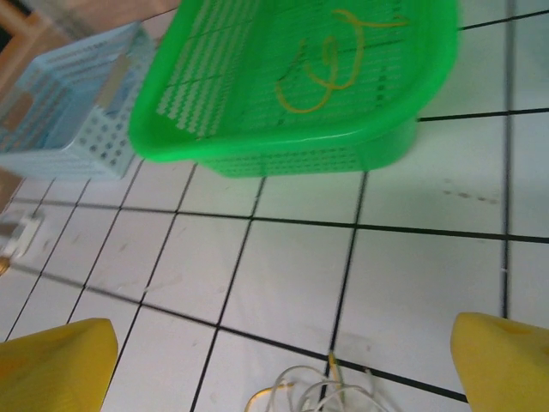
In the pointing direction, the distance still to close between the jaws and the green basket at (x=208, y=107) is 12 in.
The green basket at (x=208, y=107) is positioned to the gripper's left.
